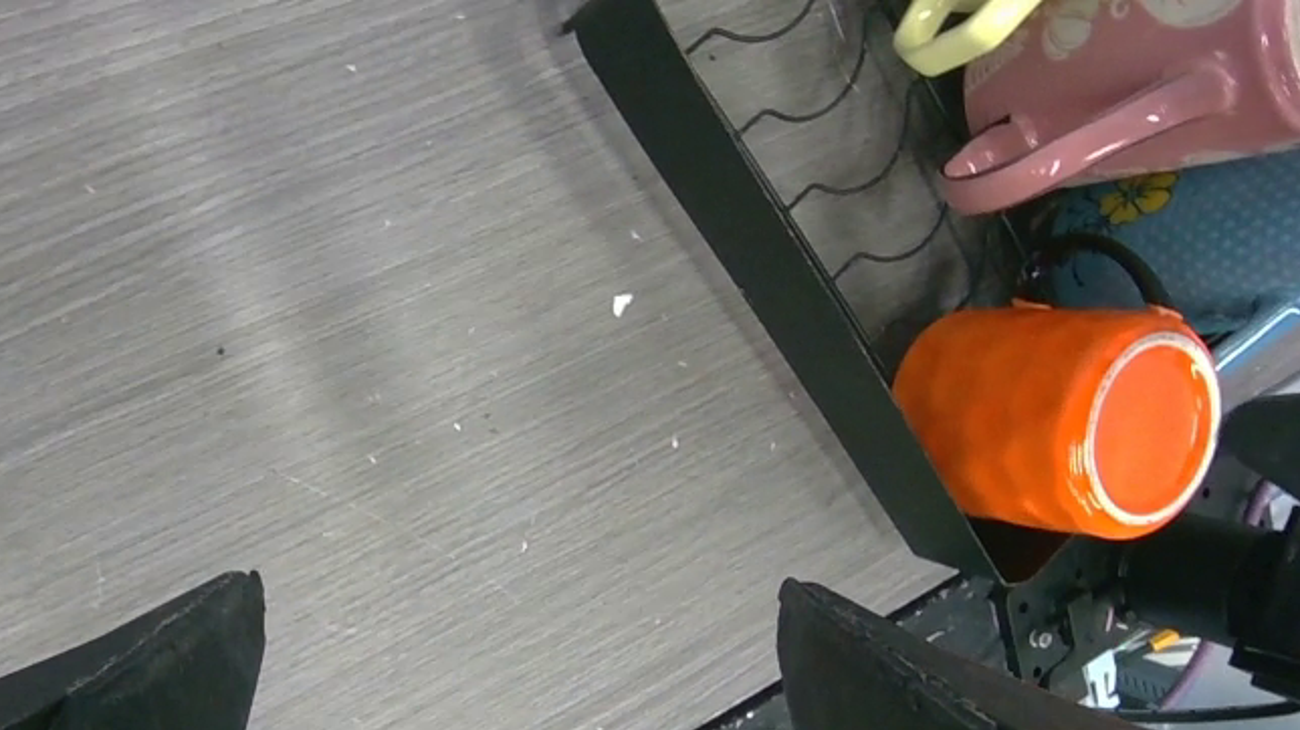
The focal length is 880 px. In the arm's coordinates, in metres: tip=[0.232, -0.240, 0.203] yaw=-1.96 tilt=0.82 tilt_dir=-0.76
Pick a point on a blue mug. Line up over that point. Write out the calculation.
Blue mug: pixel (1260, 230)
Where the gripper would land: (340, 481)
Error right in the image: about 0.318 m
Error up in the image: about 0.092 m
Image right, in the arm's axes = (cos(yaw), sin(yaw)) = (cos(-1.96), sin(-1.96)) = (-0.379, -0.925)
Image up, in the arm's axes = (-sin(yaw), cos(yaw)) = (0.925, -0.379)
Move = error right * image right + error up * image up = 0.318 * (-0.379, -0.925) + 0.092 * (0.925, -0.379) = (-0.035, -0.329) m
Goal = tip + move = (0.232, -0.240) + (-0.035, -0.329) = (0.197, -0.569) m
Length of the move = sqrt((-0.035)^2 + (-0.329)^2) = 0.331 m
Already lined up (within 0.02 m)? 0.331 >= 0.02, so no
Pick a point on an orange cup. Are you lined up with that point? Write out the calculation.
Orange cup: pixel (1058, 402)
Where the gripper would land: (340, 481)
Error right in the image: about 0.230 m
Error up in the image: about 0.029 m
Image right, in the arm's axes = (cos(yaw), sin(yaw)) = (cos(-1.96), sin(-1.96)) = (-0.379, -0.925)
Image up, in the arm's axes = (-sin(yaw), cos(yaw)) = (0.925, -0.379)
Move = error right * image right + error up * image up = 0.230 * (-0.379, -0.925) + 0.029 * (0.925, -0.379) = (-0.060, -0.224) m
Goal = tip + move = (0.232, -0.240) + (-0.060, -0.224) = (0.172, -0.464) m
Length of the move = sqrt((-0.060)^2 + (-0.224)^2) = 0.232 m
Lined up (within 0.02 m)? 0.232 >= 0.02, so no
